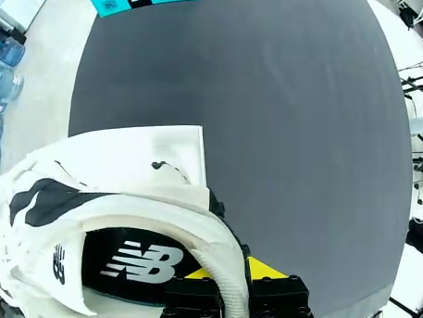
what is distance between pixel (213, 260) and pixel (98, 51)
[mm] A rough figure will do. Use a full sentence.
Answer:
The segment joining pixel (213, 260) and pixel (98, 51) has a length of 521 mm.
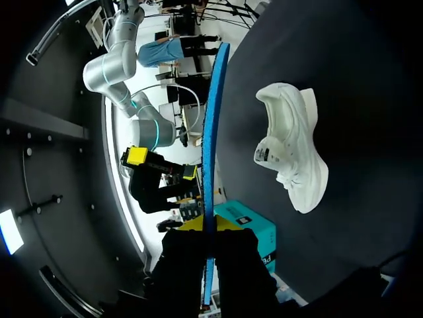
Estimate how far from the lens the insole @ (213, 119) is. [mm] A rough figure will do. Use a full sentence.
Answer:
From where the picture was taken, the insole @ (213, 119) is about 75 mm away.
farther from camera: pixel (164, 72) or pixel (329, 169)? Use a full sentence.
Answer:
Seen from the camera, of pixel (164, 72) and pixel (329, 169) the further one is pixel (164, 72).
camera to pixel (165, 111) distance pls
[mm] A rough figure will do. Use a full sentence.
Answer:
As far as I can tell, pixel (165, 111) is 2958 mm from the camera.
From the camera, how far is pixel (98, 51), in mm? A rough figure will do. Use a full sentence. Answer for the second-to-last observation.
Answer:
The image puts pixel (98, 51) at a depth of 375 mm.
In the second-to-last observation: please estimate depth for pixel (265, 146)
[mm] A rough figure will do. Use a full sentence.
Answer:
Pixel (265, 146) lies at roughly 372 mm from the camera.
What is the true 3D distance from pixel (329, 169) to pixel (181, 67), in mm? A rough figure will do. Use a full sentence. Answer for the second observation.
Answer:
distance from pixel (329, 169) to pixel (181, 67) is roughly 3913 mm
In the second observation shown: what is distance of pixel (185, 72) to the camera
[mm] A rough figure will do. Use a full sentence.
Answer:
Pixel (185, 72) sits 3068 mm from the camera.
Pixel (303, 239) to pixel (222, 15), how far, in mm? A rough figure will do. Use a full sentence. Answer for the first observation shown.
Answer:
Measured point to point, pixel (303, 239) and pixel (222, 15) are 561 mm apart.
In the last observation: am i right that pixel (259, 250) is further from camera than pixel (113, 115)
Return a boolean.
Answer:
false
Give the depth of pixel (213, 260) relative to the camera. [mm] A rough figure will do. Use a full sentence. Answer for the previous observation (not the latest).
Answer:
Along the camera's viewing axis, pixel (213, 260) is 80 mm out.
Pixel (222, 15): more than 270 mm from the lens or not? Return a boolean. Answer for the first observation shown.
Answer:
true
